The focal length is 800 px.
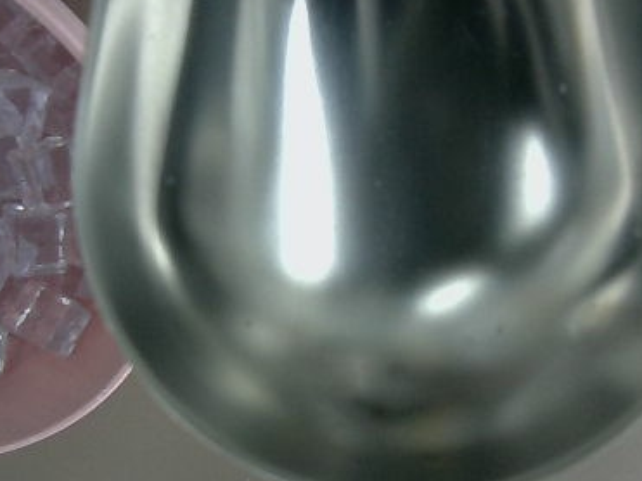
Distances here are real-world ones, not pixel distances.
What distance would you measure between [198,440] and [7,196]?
0.615 feet

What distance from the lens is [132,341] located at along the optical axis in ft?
0.367

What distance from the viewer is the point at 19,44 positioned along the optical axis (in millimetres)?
281

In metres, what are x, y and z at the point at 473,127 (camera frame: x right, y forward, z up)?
(0.023, 0.122, 0.017)

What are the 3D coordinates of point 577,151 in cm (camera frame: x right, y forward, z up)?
(4.0, 12.5, 1.4)

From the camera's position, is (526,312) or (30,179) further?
(30,179)

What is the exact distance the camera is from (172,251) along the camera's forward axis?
112 mm

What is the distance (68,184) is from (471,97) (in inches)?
8.43

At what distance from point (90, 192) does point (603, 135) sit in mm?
78

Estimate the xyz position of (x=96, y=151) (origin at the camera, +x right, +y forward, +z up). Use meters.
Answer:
(-0.032, 0.114, 0.012)

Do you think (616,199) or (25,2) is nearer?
(616,199)

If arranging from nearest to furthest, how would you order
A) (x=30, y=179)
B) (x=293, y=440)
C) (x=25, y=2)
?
(x=293, y=440), (x=25, y=2), (x=30, y=179)

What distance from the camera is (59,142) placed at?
295mm

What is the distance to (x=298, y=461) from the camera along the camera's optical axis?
112 mm

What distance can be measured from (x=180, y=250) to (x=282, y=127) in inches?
0.91

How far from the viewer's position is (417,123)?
12.1cm

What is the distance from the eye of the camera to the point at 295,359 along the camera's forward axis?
4.47 inches

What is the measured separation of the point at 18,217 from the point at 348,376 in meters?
0.226

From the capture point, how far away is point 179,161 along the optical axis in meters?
0.114

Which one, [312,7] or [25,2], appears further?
[25,2]

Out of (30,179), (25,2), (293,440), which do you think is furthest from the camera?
(30,179)

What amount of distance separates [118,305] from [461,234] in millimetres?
51

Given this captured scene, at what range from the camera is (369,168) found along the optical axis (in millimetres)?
118
